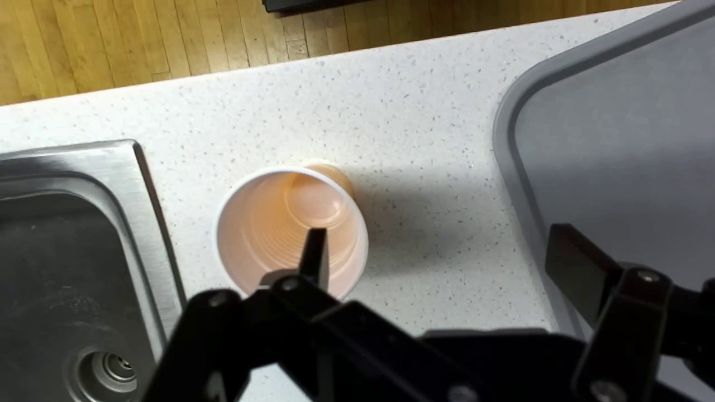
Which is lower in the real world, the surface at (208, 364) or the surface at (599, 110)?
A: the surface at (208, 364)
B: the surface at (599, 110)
B
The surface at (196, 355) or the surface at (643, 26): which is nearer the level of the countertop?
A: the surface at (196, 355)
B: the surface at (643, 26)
B
